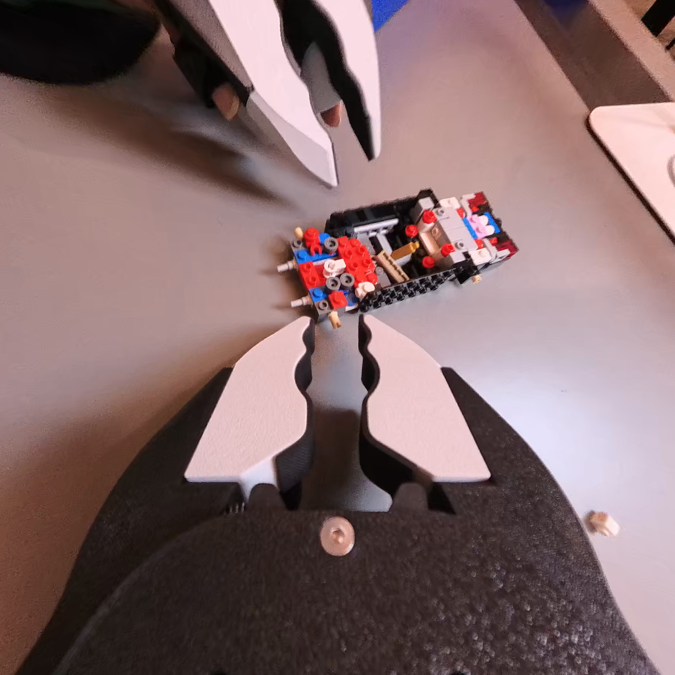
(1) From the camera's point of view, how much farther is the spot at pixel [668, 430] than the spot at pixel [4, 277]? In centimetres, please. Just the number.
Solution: 3
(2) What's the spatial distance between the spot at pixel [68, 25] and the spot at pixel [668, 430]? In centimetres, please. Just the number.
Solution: 46
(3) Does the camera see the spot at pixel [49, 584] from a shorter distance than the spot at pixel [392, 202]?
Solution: yes
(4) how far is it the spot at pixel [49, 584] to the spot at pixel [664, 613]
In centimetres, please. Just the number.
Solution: 28
